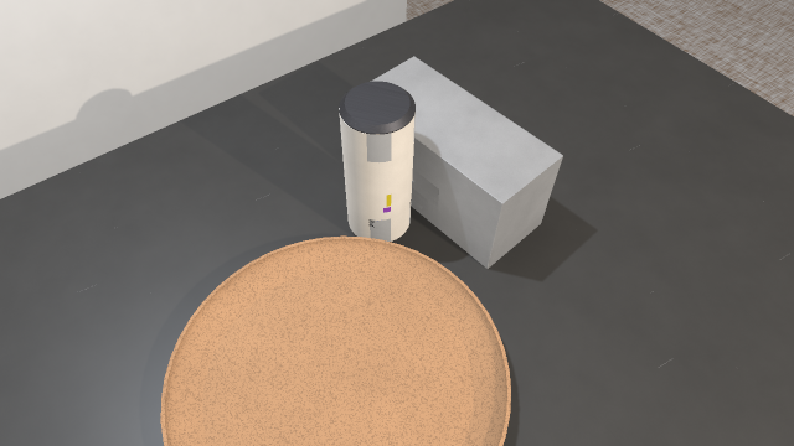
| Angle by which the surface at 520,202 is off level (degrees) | 90 |
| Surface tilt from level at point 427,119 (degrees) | 0 |
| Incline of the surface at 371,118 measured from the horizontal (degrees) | 1 |
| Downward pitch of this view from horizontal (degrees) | 52 |
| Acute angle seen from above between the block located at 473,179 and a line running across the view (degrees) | 47 |
